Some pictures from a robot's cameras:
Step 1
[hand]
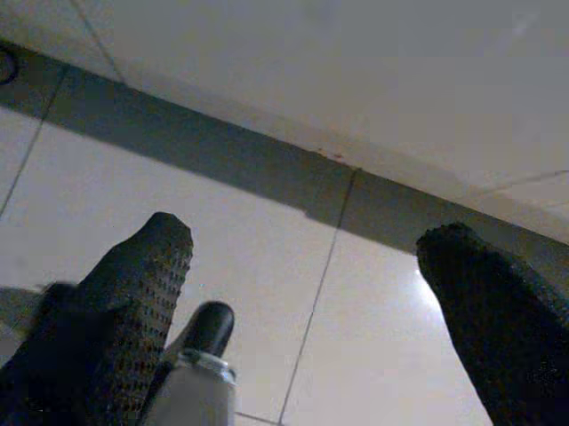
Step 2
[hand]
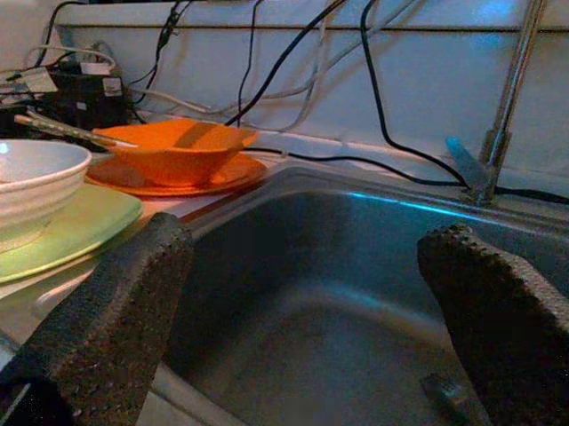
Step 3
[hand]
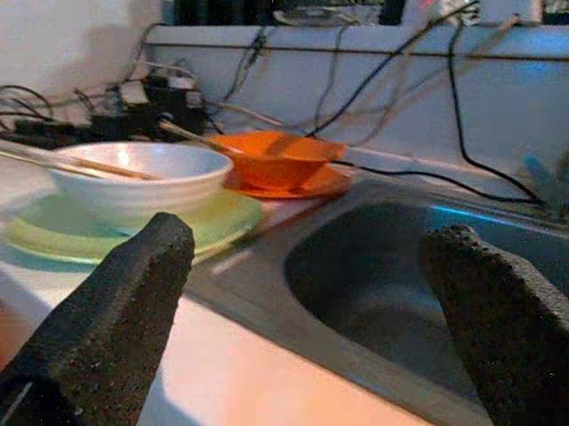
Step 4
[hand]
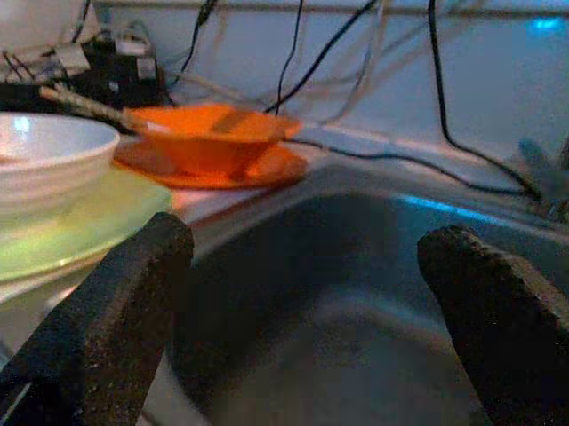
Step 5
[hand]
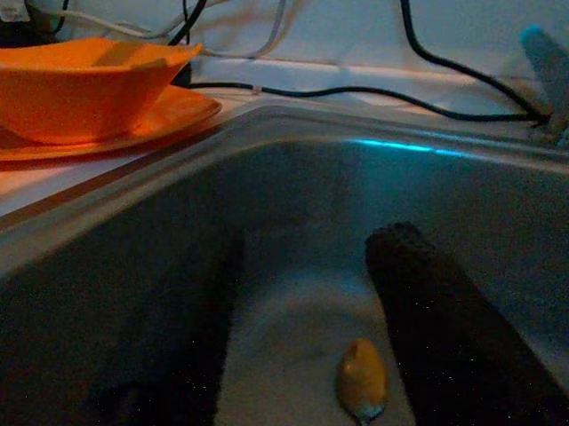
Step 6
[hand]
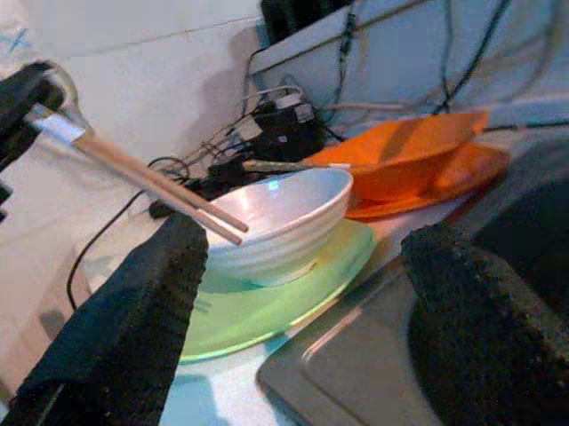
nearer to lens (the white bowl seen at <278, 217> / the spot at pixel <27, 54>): The white bowl seen at <278, 217>
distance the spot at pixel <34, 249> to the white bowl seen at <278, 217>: 60.6 centimeters
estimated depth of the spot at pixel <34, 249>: 69.3 centimeters
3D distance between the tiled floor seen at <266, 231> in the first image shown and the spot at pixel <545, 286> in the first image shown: 59.3 centimeters
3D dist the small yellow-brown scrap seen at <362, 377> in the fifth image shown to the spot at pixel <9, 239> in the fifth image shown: 25.8 centimeters
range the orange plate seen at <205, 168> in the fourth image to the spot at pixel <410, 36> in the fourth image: 29.7 centimeters
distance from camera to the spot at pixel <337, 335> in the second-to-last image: 32.5 centimeters
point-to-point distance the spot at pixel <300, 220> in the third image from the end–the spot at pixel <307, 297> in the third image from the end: 10.4 centimeters
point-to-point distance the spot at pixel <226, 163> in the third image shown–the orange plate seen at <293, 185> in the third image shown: 15.2 centimeters
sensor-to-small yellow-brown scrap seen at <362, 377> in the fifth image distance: 28.7 centimeters
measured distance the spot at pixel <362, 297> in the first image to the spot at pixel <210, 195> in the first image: 33.6 centimeters
